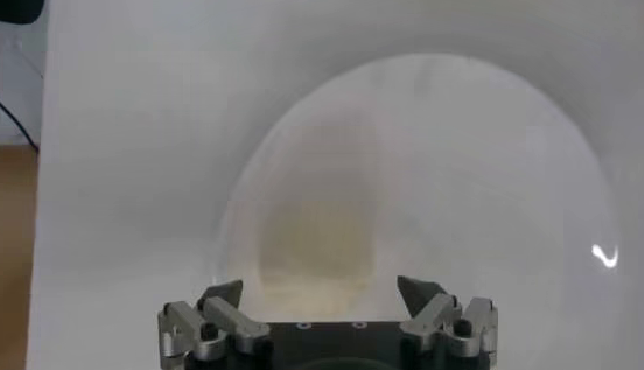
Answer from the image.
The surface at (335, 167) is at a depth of 11 inches.
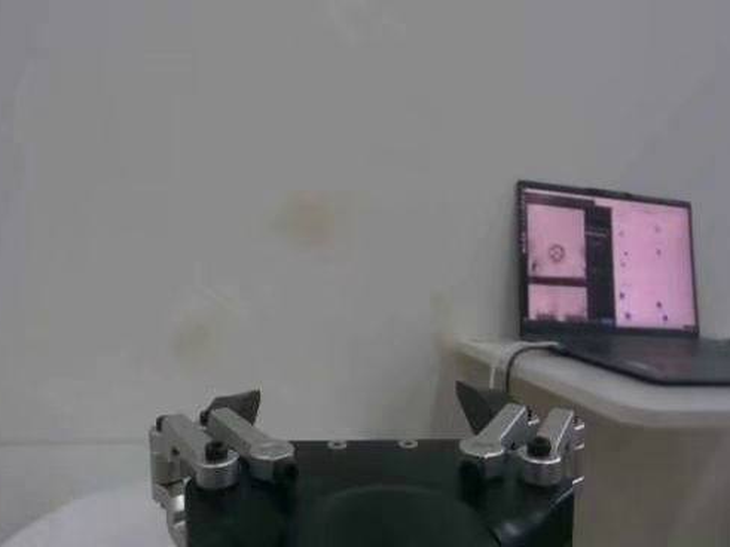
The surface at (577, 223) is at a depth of 33 inches.
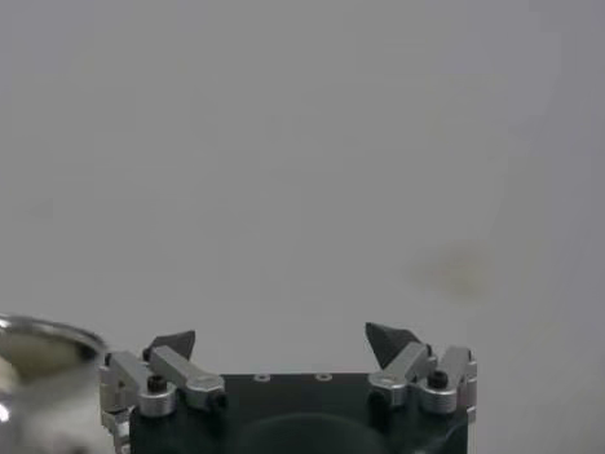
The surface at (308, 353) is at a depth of 23 inches.
